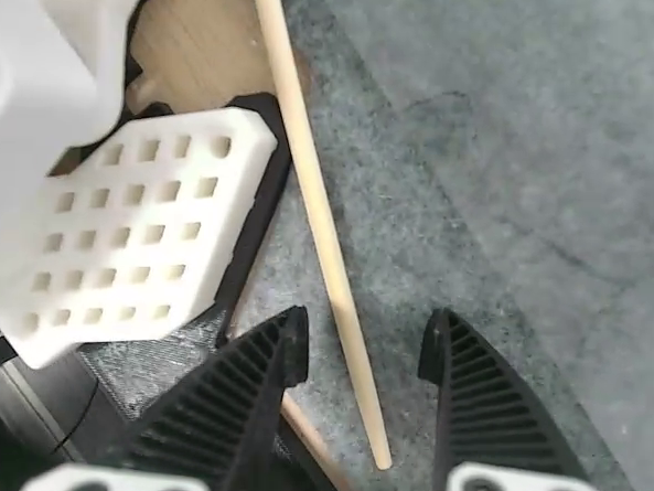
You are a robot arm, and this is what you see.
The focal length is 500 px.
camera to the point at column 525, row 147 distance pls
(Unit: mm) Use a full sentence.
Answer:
The point at column 525, row 147 is at a depth of 113 millimetres.
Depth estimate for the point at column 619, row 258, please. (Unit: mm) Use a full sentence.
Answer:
The z-distance from the camera to the point at column 619, row 258 is 113 millimetres.
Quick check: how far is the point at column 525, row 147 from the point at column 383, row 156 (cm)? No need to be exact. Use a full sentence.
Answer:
The estimated distance from the point at column 383, row 156 to the point at column 525, row 147 is 3 centimetres.
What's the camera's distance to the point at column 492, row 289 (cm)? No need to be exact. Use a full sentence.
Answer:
The camera is separated from the point at column 492, row 289 by 12 centimetres.
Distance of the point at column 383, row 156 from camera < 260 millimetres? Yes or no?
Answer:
yes
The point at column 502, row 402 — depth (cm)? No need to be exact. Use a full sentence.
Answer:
Along the camera's viewing axis, the point at column 502, row 402 is 9 centimetres out.
